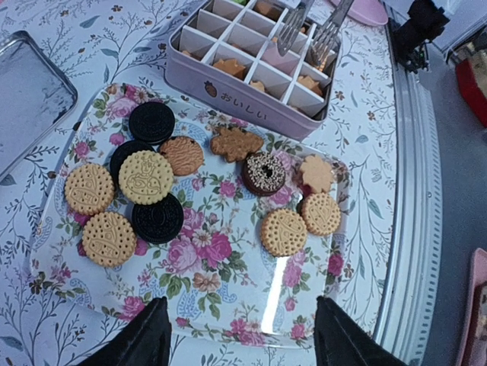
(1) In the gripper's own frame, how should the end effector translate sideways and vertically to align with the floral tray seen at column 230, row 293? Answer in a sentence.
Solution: In the gripper's frame, pointing the fingers straight at the floral tray seen at column 230, row 293 calls for a shift of 0.4 in to the left and 4.0 in down.
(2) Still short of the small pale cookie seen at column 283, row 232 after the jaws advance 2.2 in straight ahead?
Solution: Yes.
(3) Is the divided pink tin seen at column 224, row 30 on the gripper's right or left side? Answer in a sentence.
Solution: Measured against the claw, the divided pink tin seen at column 224, row 30 lies left.
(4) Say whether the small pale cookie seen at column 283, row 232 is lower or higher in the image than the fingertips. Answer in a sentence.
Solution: The small pale cookie seen at column 283, row 232 is higher in the image.
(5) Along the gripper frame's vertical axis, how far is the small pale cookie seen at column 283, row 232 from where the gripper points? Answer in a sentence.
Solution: The TCP, moving up or down in the gripper's own frame to center on the small pale cookie seen at column 283, row 232, needs to go 2.5 in down.
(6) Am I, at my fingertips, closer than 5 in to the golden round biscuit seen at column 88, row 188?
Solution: No.
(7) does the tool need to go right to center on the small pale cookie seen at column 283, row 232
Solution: Yes.
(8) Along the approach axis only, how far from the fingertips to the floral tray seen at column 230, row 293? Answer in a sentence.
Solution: In the gripper's forward direction, the gap from the tips to the floral tray seen at column 230, row 293 measures 3.7 in.
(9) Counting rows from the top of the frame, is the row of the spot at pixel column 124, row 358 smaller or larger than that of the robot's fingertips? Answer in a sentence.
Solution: The row number is larger for the spot at pixel column 124, row 358.
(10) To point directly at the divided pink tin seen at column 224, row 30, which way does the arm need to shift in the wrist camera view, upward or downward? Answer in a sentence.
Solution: In the gripper's camera frame, the direction toward the divided pink tin seen at column 224, row 30 is up.
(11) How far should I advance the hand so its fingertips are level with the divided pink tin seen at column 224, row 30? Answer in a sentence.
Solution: Counting only the direction the gripper points, the divided pink tin seen at column 224, row 30 is ahead of the jaw tips by 10.3 in.
